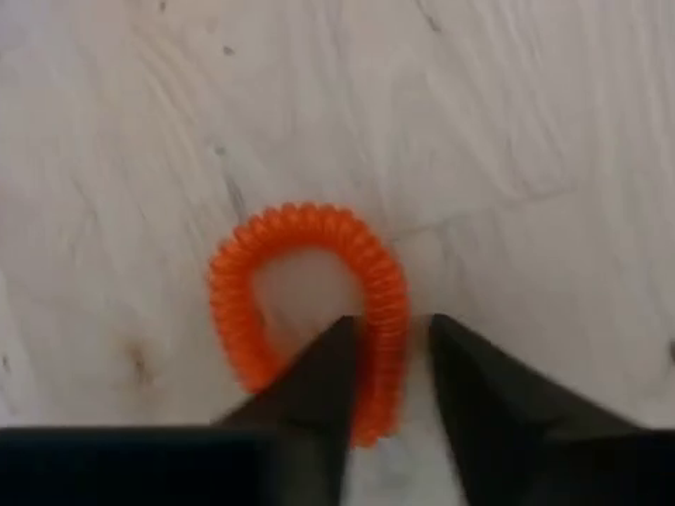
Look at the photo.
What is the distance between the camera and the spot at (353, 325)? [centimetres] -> 9.8
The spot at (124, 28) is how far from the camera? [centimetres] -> 9.8
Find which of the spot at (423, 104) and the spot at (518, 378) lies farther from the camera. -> spot at (423, 104)
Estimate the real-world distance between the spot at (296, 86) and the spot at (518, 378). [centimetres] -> 7.3
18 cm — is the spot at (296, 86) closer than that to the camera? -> yes
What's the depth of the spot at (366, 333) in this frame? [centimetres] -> 9.4
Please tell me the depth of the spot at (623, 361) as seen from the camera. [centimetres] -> 10.1
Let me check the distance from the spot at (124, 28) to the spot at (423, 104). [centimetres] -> 6.6
